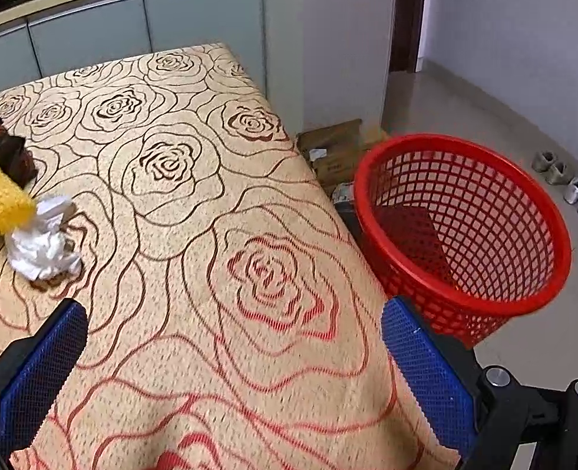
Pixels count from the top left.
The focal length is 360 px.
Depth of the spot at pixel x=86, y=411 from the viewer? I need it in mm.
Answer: 148 mm
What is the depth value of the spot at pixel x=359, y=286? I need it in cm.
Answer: 21.4 cm
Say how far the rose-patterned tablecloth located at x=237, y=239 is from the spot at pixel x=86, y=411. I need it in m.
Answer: 0.142 m
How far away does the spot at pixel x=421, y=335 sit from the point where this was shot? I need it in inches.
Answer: 3.7 in
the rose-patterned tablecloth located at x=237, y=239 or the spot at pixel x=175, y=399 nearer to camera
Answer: The spot at pixel x=175, y=399
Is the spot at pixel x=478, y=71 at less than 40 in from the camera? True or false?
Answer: False
